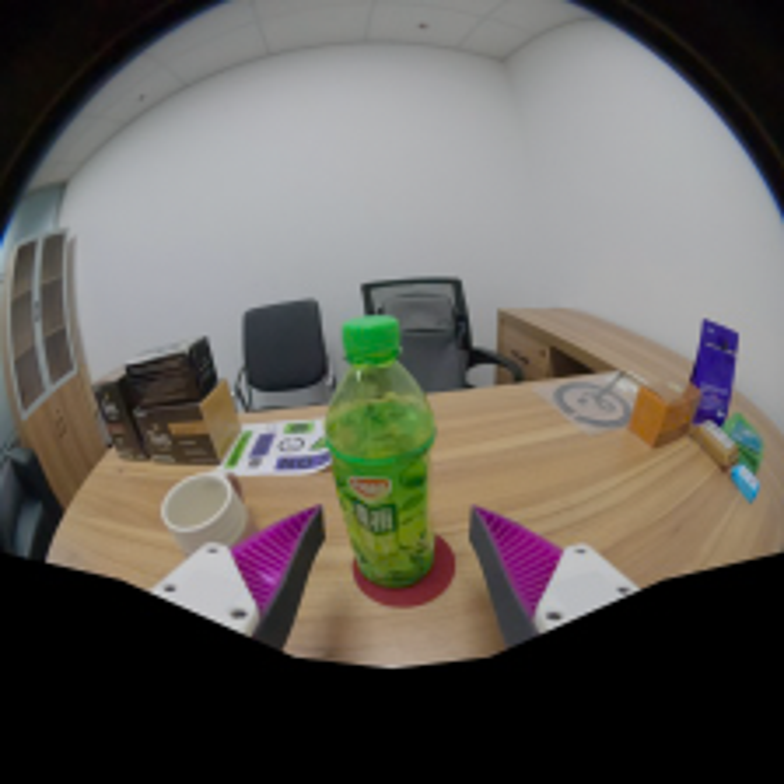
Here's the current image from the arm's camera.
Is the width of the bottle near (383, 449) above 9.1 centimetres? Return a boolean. False
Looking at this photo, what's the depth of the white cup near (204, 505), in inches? 9.4
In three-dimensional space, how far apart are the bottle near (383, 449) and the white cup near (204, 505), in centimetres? 21.4
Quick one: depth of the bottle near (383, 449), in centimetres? 15.2
